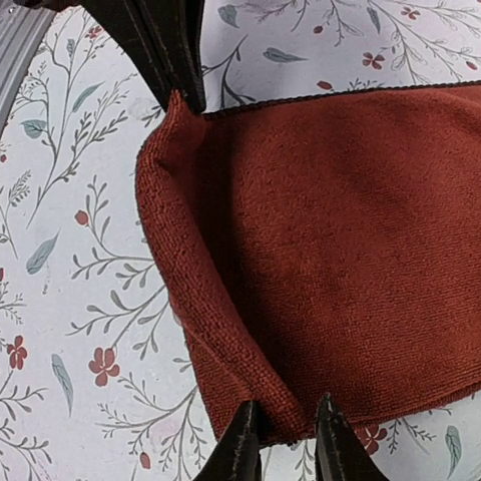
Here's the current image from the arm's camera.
The horizontal offset in the image from the tool tip to the red-brown towel at x=387, y=250 is 4 cm to the right.
By my estimate, the red-brown towel at x=387, y=250 is 13 cm from the camera.
In image space, the end effector points at the red-brown towel at x=387, y=250 after moving up.
